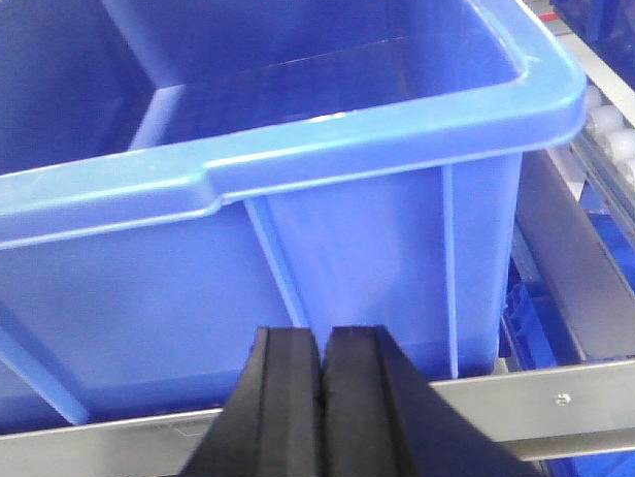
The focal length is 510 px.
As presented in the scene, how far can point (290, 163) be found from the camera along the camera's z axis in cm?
15.4

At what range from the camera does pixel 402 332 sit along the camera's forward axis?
0.796 ft

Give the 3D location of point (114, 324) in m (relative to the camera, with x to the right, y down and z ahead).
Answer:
(-0.090, 0.038, 0.229)

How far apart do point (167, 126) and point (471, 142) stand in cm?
45.3

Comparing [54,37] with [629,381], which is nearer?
[629,381]

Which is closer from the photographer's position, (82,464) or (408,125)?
(408,125)

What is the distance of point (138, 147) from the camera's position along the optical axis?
0.527 metres

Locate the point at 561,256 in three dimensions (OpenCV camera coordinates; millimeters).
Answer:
(141, 10, 297)

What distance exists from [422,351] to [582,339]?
0.078 meters

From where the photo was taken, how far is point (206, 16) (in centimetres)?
55.8

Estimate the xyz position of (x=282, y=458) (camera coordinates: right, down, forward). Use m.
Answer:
(-0.005, 0.031, 0.074)

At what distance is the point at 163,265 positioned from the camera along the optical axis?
19.7 cm

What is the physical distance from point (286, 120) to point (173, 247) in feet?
1.104

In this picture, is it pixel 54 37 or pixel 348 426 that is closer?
pixel 348 426

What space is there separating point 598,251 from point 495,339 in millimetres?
102

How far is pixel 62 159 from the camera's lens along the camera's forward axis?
0.451 metres

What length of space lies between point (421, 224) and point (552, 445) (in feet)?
0.609

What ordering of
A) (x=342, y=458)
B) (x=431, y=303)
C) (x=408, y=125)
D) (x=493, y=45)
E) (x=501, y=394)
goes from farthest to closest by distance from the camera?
(x=501, y=394) → (x=431, y=303) → (x=493, y=45) → (x=408, y=125) → (x=342, y=458)

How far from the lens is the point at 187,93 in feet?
1.942

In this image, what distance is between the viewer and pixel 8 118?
1.270 ft

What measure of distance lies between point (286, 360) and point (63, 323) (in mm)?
169

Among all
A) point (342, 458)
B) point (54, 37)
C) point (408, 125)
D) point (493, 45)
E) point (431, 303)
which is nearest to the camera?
point (342, 458)

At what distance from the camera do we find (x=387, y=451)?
7.7 centimetres
